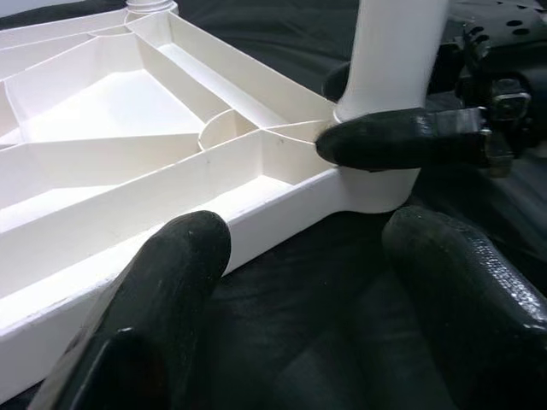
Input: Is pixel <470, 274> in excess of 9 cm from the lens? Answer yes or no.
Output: no
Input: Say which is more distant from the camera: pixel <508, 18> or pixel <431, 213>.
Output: pixel <508, 18>
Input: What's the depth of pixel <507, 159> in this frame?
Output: 13.0 cm
